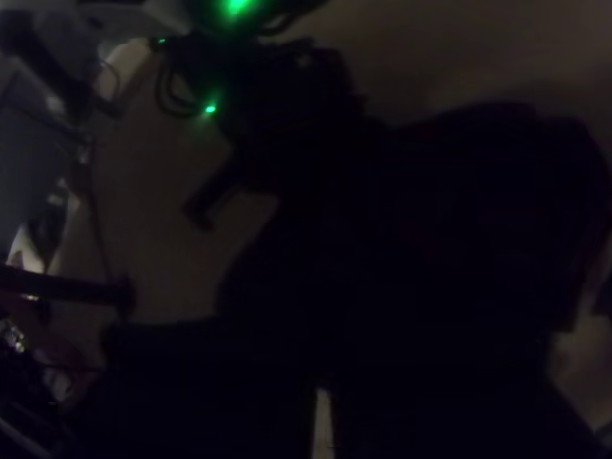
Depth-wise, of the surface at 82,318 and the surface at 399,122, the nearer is the surface at 399,122.
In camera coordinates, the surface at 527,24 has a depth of 8.7 in.
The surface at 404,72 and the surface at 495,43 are 4.1 in apart.
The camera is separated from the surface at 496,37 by 9.3 in.
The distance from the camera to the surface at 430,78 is 10.3 in.
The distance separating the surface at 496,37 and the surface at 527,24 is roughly 1.8 in.
